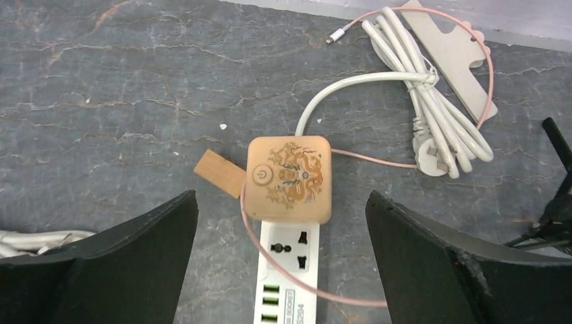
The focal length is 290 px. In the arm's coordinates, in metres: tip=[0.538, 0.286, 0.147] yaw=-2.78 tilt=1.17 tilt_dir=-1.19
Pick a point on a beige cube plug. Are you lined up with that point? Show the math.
Beige cube plug: pixel (289, 163)
Spot straight below the gripper: (285, 205)
Error right in the image ≈ 0.003 m
Error up in the image ≈ 0.027 m
Image right, in the arm's axes = (cos(yaw), sin(yaw)) = (cos(-2.78), sin(-2.78)) = (-0.935, -0.354)
Image up, in the arm's axes = (-sin(yaw), cos(yaw)) = (0.354, -0.935)
Move = error right × image right + error up × image up = 0.003 × (-0.935, -0.354) + 0.027 × (0.354, -0.935) = (0.007, -0.026) m
New position = tip + move = (0.538, 0.286) + (0.007, -0.026) = (0.545, 0.260) m
Distance to move = √(0.007² + (-0.026)²) = 0.027 m
Lined up (within 0.02 m)? 0.027 ≥ 0.02, so no
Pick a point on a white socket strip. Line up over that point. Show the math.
White socket strip: pixel (284, 304)
Spot straight below the gripper: (285, 205)
Error right in the image ≈ -0.003 m
Error up in the image ≈ -0.068 m
Image right, in the arm's axes = (cos(yaw), sin(yaw)) = (cos(-2.78), sin(-2.78)) = (-0.935, -0.354)
Image up, in the arm's axes = (-sin(yaw), cos(yaw)) = (0.354, -0.935)
Move = error right × image right + error up × image up = -0.003 × (-0.935, -0.354) + (-0.068) × (0.354, -0.935) = (-0.021, 0.065) m
New position = tip + move = (0.538, 0.286) + (-0.021, 0.065) = (0.517, 0.351) m
Distance to move = √((-0.021)² + 0.065²) = 0.068 m
Lined up to begin with (within 0.02 m)? 0.068 ≥ 0.02, so no
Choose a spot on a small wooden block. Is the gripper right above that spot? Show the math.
Small wooden block: pixel (215, 168)
Spot straight below the gripper: (285, 205)
Error right in the image ≈ -0.066 m
Error up in the image ≈ 0.043 m
Image right, in the arm's axes = (cos(yaw), sin(yaw)) = (cos(-2.78), sin(-2.78)) = (-0.935, -0.354)
Image up, in the arm's axes = (-sin(yaw), cos(yaw)) = (0.354, -0.935)
Move = error right × image right + error up × image up = -0.066 × (-0.935, -0.354) + 0.043 × (0.354, -0.935) = (0.077, -0.017) m
New position = tip + move = (0.538, 0.286) + (0.077, -0.017) = (0.615, 0.269) m
Distance to move = √(0.077² + (-0.017)²) = 0.079 m
Lined up (within 0.02 m)? 0.079 ≥ 0.02, so no
